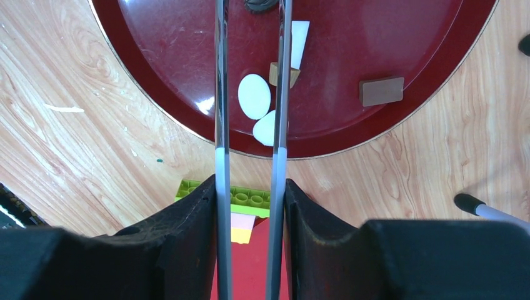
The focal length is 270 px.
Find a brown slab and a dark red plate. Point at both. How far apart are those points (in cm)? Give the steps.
Brown slab: at (381, 91), depth ≈ 23.3 cm
Dark red plate: at (162, 37), depth ≈ 21.8 cm
Gap in the image plane ≈ 19.0 cm
Depth gap = 23.3 − 21.8 = 1.5 cm
Total distance = √(gap in the image plane² + depth gap²) = √(19.0² + 1.5²) = 19.1 cm
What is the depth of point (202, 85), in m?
0.237
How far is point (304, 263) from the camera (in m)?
0.071
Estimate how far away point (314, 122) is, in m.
0.259
